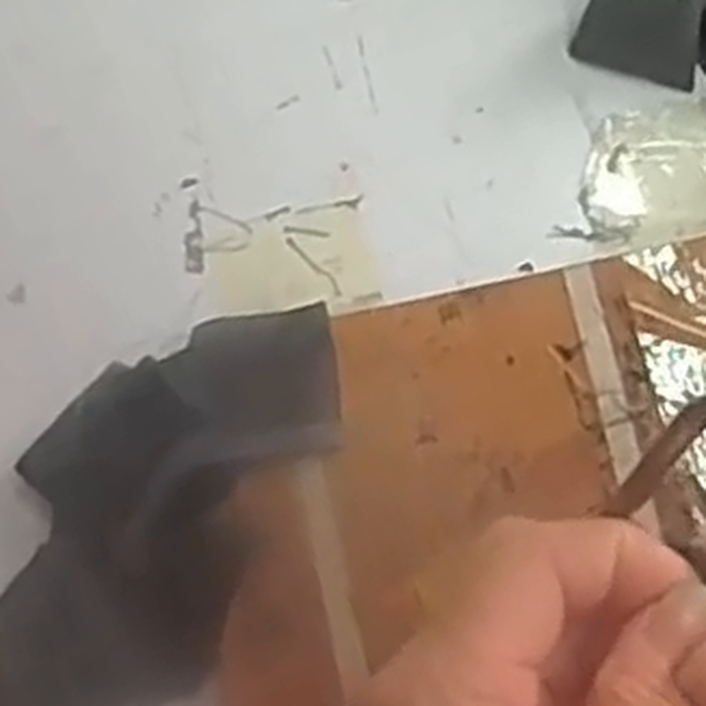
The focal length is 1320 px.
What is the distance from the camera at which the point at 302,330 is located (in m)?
0.43

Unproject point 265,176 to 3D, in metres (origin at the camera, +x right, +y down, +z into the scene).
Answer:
(-0.031, -0.063, 0.465)

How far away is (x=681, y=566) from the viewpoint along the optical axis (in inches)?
9.84

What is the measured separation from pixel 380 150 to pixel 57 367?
0.13 m

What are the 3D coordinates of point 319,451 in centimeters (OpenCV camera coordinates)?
(-1.0, 3.1, 42.9)

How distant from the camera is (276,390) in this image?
0.43 m

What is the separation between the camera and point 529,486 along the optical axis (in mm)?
425

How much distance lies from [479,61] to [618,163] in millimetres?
63

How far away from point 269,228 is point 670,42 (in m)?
0.16

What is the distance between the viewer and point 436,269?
1.486ft

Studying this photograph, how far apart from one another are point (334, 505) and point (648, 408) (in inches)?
4.18

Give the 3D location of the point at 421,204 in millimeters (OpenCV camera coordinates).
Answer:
(24, -52, 458)

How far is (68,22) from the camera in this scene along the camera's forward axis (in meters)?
0.49

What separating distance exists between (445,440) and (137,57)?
0.18m

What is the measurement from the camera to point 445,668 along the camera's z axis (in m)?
0.23

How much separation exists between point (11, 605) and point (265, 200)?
0.16 meters

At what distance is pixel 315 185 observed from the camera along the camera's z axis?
0.46 metres

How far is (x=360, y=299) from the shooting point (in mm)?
451
